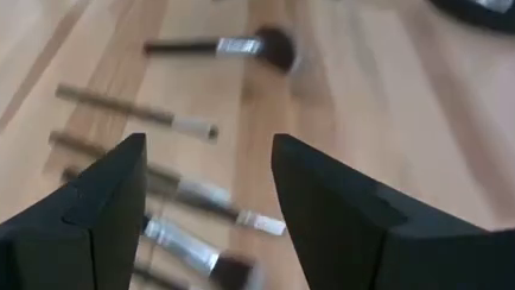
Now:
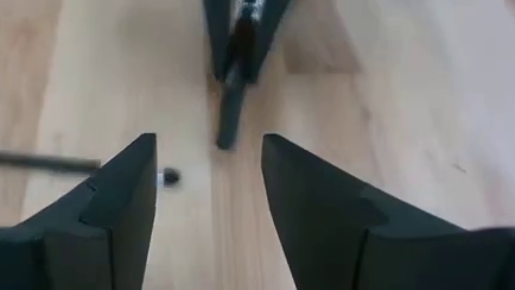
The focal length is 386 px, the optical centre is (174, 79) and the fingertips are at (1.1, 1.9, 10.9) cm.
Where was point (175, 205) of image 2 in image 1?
[214, 154]
